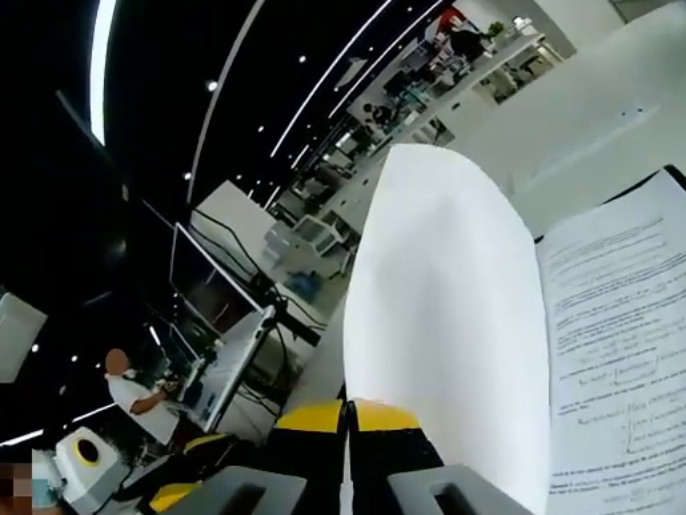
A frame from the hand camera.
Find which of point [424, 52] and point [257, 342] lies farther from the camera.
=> point [424, 52]
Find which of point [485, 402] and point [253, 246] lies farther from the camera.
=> point [253, 246]
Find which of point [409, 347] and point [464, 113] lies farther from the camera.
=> point [464, 113]
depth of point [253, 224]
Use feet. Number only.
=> 15
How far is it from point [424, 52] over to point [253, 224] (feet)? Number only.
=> 14
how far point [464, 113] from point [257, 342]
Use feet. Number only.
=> 7
